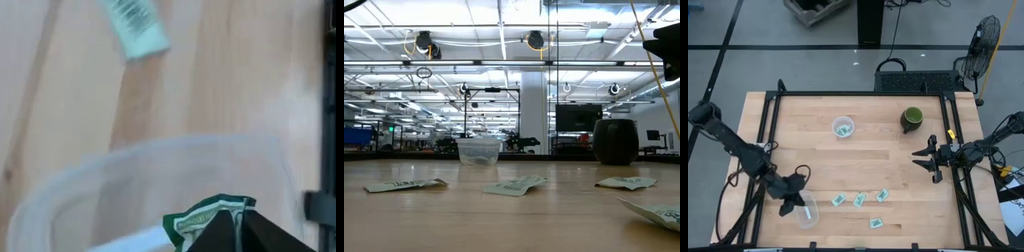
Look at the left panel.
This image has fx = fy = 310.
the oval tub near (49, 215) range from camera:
16.0cm
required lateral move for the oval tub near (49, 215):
Left
